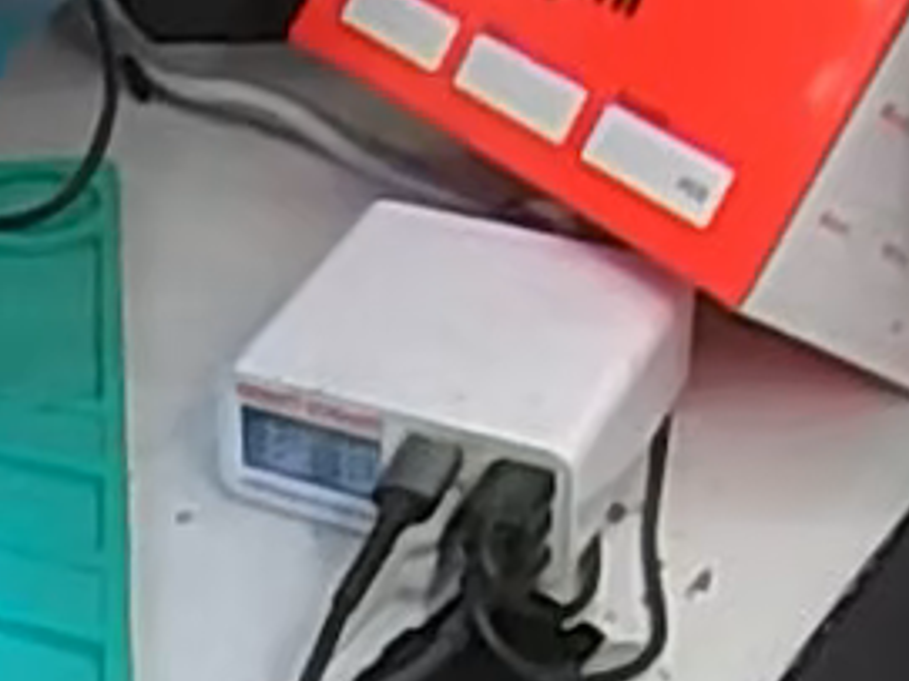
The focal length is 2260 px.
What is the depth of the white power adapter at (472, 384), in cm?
54.0
